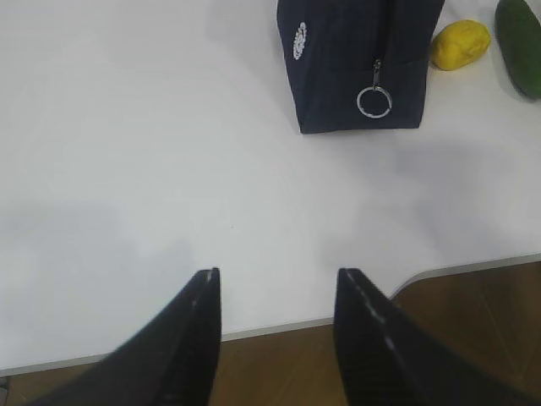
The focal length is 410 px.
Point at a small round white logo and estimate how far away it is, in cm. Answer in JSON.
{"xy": [299, 41], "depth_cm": 35.5}
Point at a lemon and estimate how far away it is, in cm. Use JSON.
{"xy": [465, 40], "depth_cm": 38.6}
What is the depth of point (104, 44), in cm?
48.0
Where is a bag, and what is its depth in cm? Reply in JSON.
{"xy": [356, 54], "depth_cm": 30.9}
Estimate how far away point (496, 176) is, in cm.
37.8
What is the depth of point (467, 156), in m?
0.393
